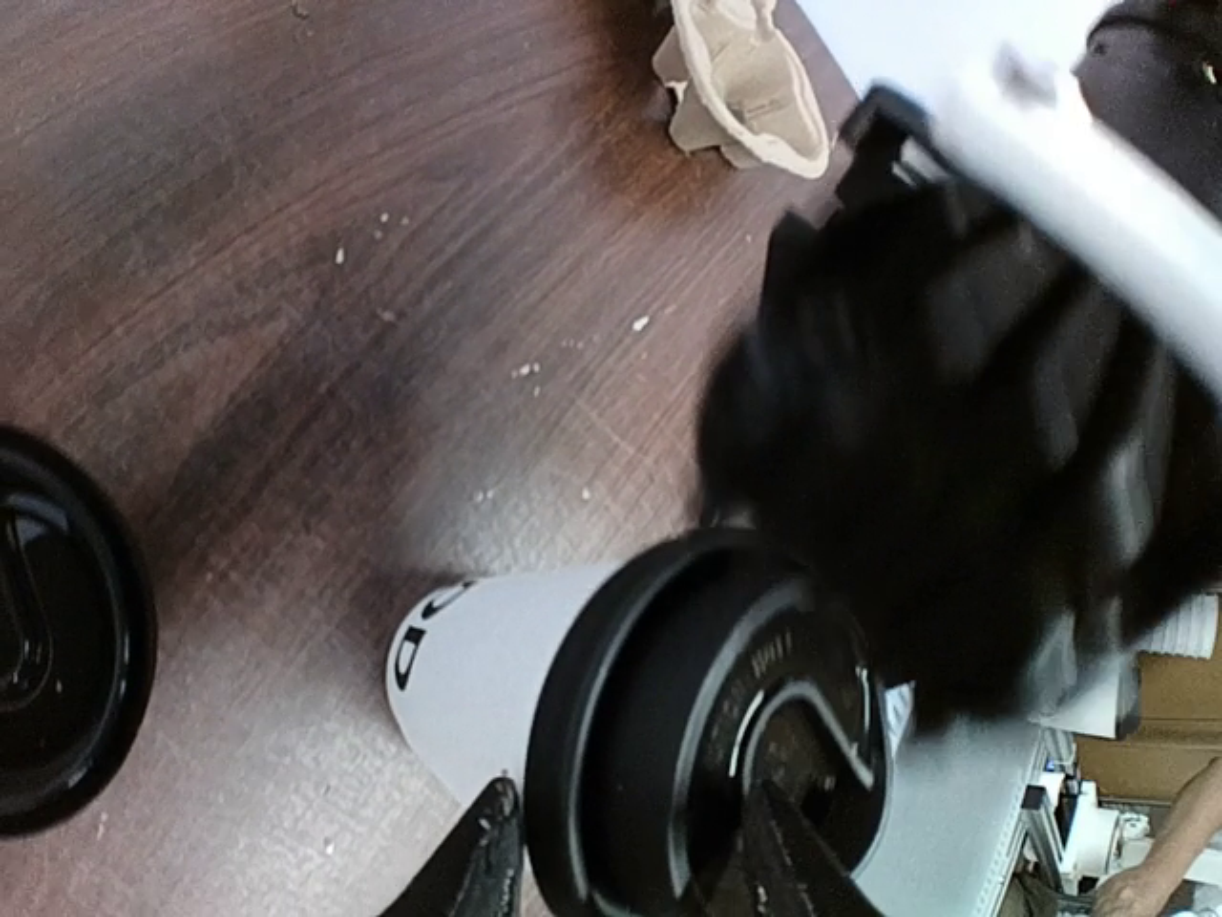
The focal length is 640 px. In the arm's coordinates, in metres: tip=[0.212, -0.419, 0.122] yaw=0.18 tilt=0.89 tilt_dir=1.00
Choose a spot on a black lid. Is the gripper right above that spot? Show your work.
Black lid: pixel (79, 621)
Spot straight below the gripper: (635, 811)
Error right in the picture ≈ -0.092 m
Error up in the picture ≈ 0.021 m
Picture right, in the arm's axes = (cos(yaw), sin(yaw)) = (cos(0.18), sin(0.18)) = (0.984, 0.179)
Picture up, in the arm's axes = (-sin(yaw), cos(yaw)) = (-0.179, 0.984)
Move = error right · picture right + error up · picture up = -0.092 · (0.984, 0.179) + 0.021 · (-0.179, 0.984) = (-0.094, 0.004) m
Target = tip + move = (0.212, -0.419) + (-0.094, 0.004) = (0.118, -0.415) m
Distance to move = √((-0.094)² + 0.004²) = 0.094 m
Lined up (within 0.02 m)? 0.094 ≥ 0.02, so no
